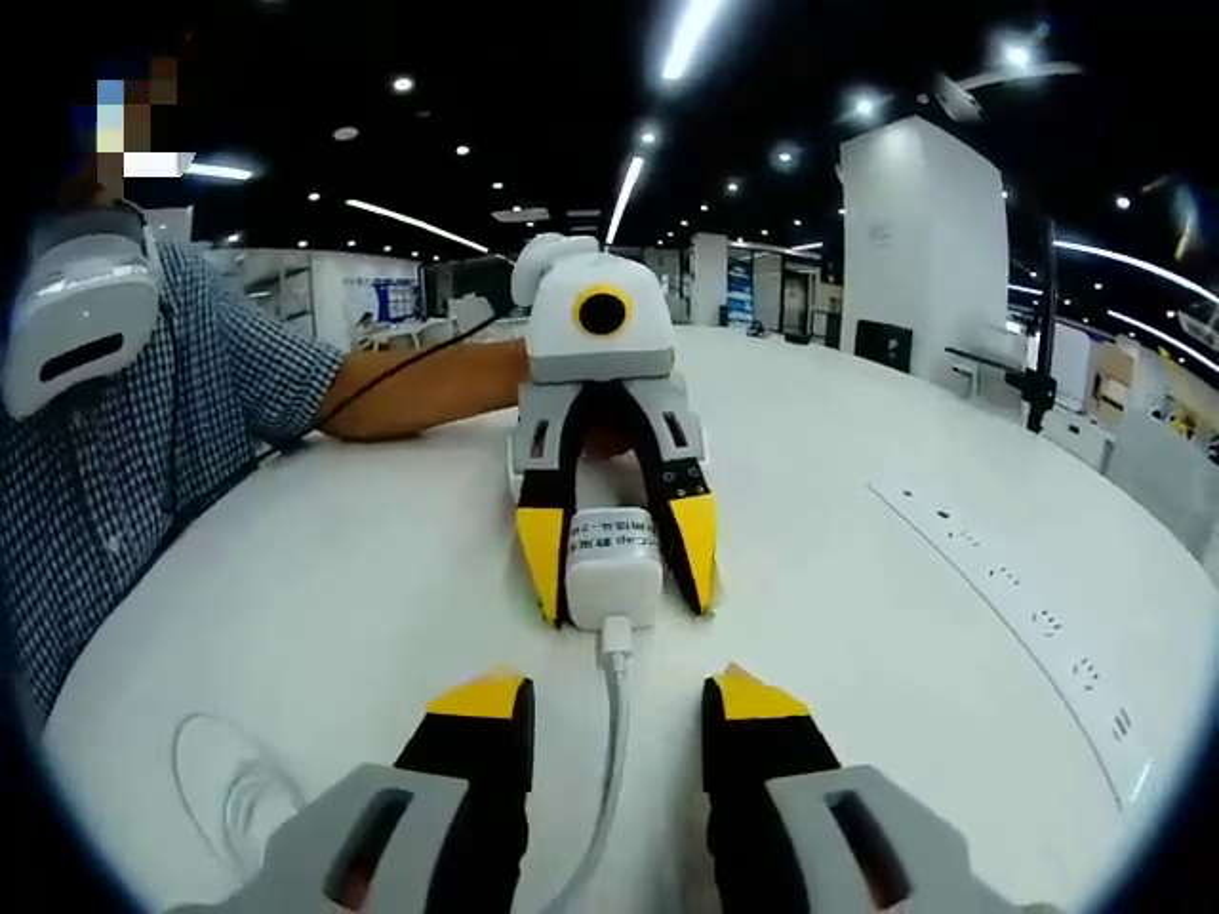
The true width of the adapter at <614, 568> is 1.3in.
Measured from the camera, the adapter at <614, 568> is 5.6in away.
